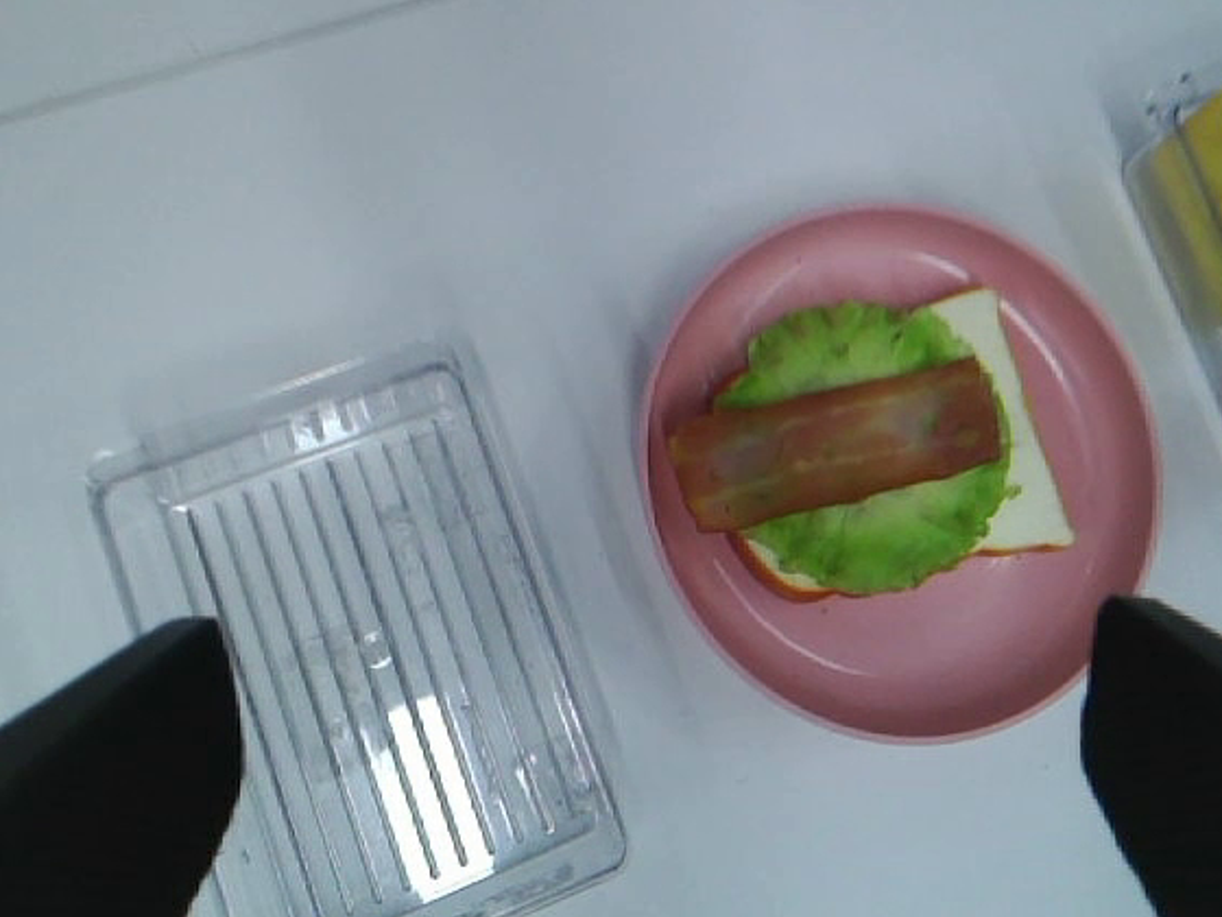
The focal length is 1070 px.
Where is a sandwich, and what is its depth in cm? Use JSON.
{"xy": [871, 457], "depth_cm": 41.3}
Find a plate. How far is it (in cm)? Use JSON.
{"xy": [959, 656], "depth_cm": 43.6}
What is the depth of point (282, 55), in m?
0.45
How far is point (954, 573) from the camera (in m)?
0.44
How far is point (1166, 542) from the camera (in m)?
0.46
